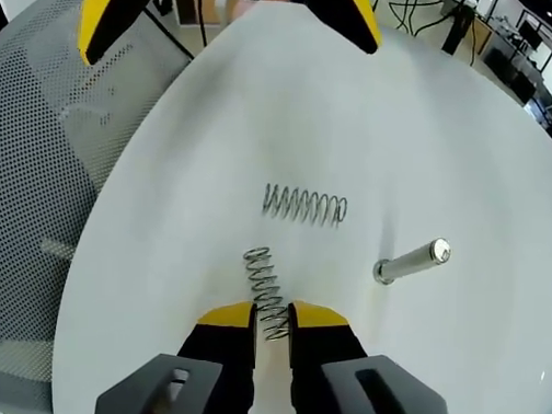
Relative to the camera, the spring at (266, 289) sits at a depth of 12.7 centimeters.
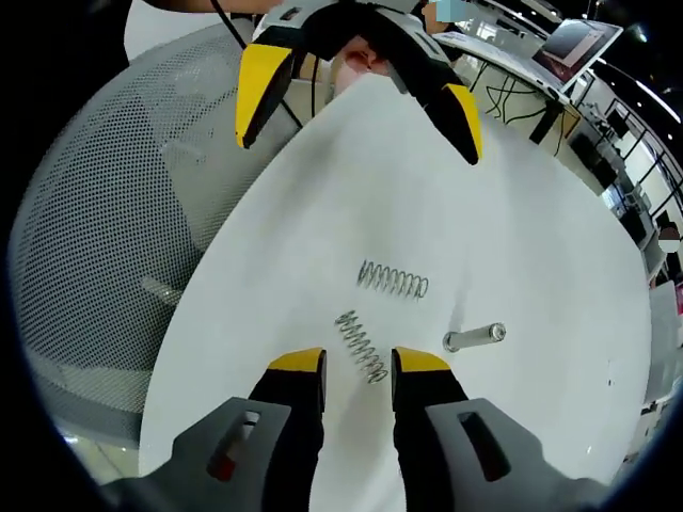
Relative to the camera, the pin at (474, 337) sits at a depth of 11.7 centimeters.
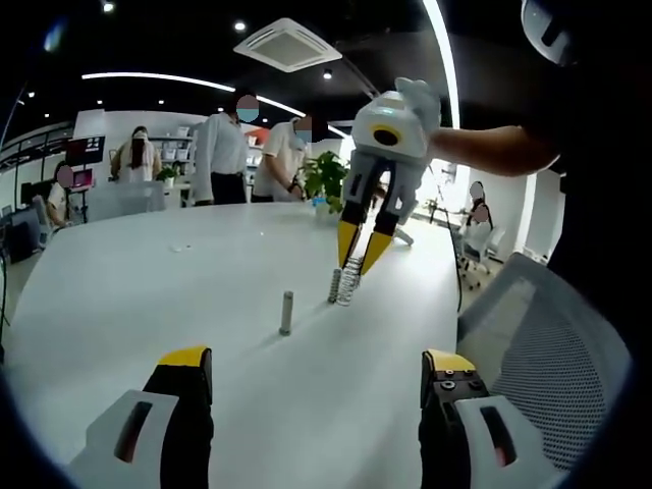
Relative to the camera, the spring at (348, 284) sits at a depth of 22.1 centimeters.
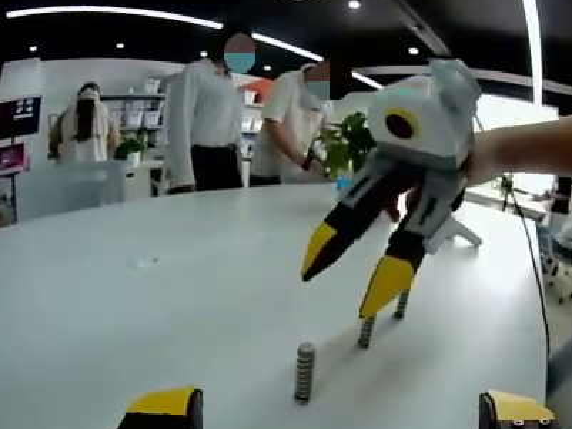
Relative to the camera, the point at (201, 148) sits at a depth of 124.7 centimeters.
